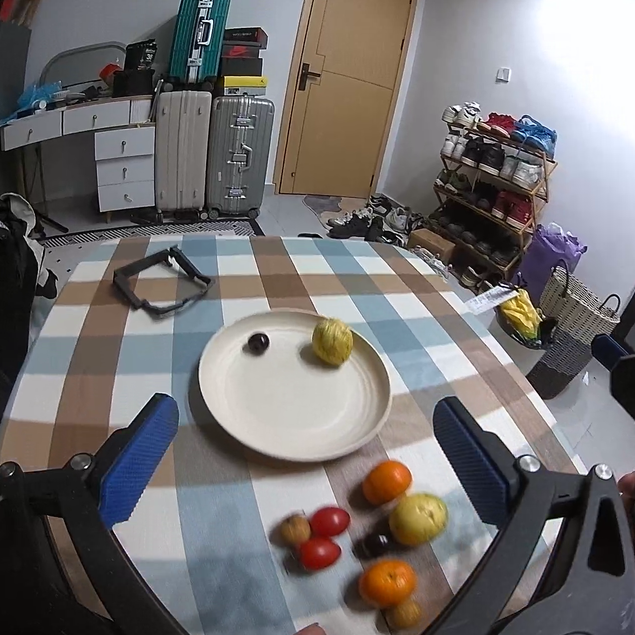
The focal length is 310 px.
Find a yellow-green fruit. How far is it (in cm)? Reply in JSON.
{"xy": [332, 340], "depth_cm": 33.3}
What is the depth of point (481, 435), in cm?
7.7
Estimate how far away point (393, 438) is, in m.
0.286
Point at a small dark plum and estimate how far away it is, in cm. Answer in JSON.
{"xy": [257, 343], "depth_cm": 33.7}
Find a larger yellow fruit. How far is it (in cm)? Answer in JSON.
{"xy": [417, 519], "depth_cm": 17.7}
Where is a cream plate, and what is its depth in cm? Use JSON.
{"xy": [264, 419], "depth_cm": 28.0}
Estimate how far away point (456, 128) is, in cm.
148.4
